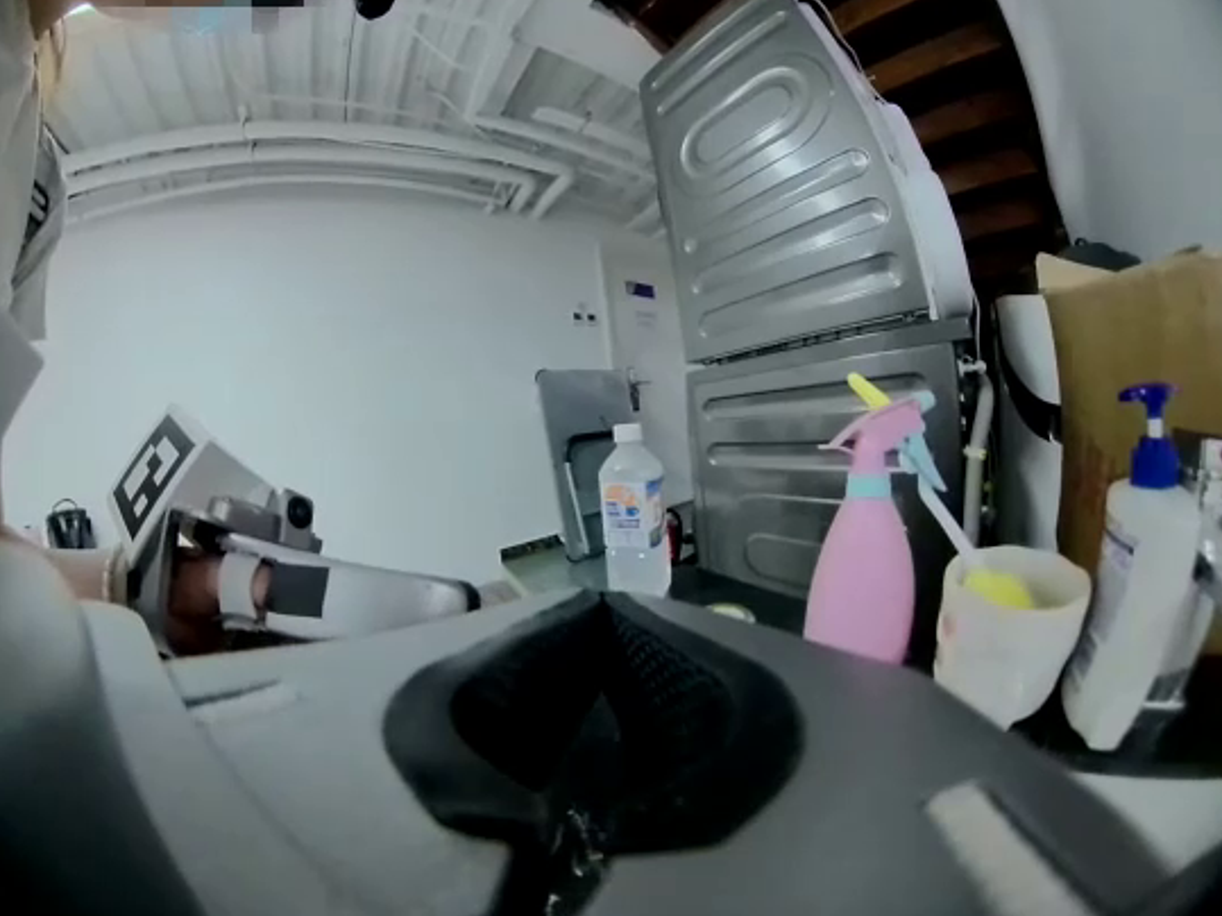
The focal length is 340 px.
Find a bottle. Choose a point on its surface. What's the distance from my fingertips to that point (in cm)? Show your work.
Where the fingertips would meet: at (585, 580), depth ≈ 10.7 cm
Bottle: at (631, 479), depth ≈ 35.3 cm
Ahead = object depth − fingertip depth = 35.3 − 10.7 = 24.6 cm
Right of the fingertips ≈ 3.3 cm
Down from the fingertips ≈ 0.9 cm
Straight-line distance = √(ahead² + right² + down²) = √(24.6² + 3.3² + 0.9²) = 24.8 cm
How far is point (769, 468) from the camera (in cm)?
60.0
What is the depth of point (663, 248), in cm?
288.3
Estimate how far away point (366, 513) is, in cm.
147.1
